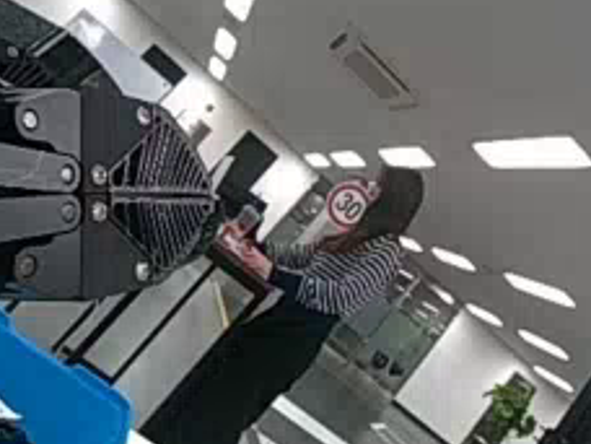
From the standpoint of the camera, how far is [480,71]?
335.9cm

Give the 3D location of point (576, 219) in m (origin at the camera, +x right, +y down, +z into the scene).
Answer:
(2.129, -0.013, 3.998)

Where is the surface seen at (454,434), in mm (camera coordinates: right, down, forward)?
(1997, 2657, 6930)

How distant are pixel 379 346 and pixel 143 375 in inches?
155.00

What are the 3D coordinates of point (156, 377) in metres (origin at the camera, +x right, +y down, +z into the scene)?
(-0.843, 0.969, 3.758)

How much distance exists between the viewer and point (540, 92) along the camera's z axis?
10.164 feet

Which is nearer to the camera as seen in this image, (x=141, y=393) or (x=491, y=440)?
(x=141, y=393)

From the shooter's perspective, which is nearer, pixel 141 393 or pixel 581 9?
pixel 581 9

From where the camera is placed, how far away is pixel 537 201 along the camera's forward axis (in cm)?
423.4

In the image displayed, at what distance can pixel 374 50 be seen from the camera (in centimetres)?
416.4

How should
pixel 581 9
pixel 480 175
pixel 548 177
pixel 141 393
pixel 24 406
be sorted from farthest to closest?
pixel 480 175, pixel 548 177, pixel 141 393, pixel 581 9, pixel 24 406

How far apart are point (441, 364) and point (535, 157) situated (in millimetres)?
4106

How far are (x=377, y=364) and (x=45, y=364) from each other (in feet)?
21.799

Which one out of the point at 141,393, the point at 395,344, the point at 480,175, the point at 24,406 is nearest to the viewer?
the point at 24,406

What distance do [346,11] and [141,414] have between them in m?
2.900

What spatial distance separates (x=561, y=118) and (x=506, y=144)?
0.624 m

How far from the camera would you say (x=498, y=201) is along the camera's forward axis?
4.742 meters

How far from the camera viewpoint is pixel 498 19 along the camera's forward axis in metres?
2.846

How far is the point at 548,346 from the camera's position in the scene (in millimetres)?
6885

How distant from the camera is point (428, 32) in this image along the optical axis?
3.440 metres

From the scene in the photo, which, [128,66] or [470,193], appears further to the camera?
[128,66]

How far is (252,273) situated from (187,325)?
12.487ft

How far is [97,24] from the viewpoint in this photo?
23.604 feet
